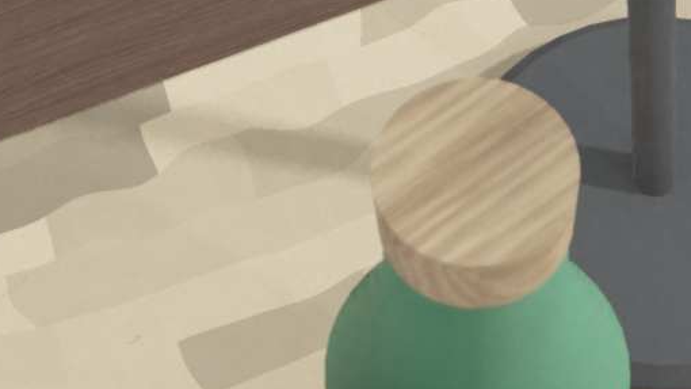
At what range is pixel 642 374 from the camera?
439 mm

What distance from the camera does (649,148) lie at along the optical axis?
0.44 meters

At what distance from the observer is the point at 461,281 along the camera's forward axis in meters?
0.23

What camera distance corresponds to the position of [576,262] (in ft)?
1.48

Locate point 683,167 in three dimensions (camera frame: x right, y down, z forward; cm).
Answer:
(9.7, -0.8, 46.0)

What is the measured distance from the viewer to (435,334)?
0.838 ft

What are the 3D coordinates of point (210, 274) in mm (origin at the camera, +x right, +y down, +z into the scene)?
(-40, 24, 477)

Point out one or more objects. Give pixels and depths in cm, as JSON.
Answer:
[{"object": "bottle", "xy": [476, 340], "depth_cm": 25.4}]

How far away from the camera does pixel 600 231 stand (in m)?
0.45

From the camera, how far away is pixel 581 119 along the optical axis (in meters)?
0.47

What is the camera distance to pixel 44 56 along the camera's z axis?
142.4 cm
